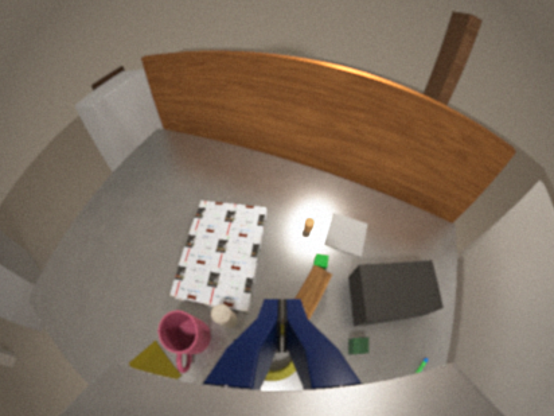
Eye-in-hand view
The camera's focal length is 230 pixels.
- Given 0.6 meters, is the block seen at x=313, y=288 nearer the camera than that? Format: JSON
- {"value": true}
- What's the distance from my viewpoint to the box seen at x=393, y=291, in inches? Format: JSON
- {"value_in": 14.3}
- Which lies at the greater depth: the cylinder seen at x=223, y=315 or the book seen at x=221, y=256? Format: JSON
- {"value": "book"}
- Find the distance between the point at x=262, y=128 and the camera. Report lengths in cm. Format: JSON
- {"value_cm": 64.7}
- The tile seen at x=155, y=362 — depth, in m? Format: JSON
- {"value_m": 0.335}
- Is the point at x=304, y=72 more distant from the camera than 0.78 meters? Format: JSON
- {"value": false}
